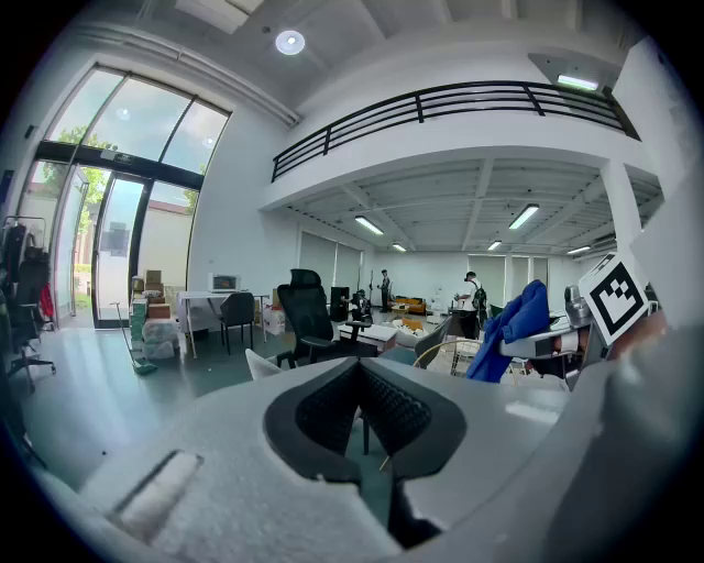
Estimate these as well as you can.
farther from viewpoint point (299,363) vs point (422,295)	point (422,295)
point (355,153) z distance from camera (m)	1.77
estimated depth of point (507,273) (m)	4.48
sensor-to-point (222,224) distance (m)	2.45
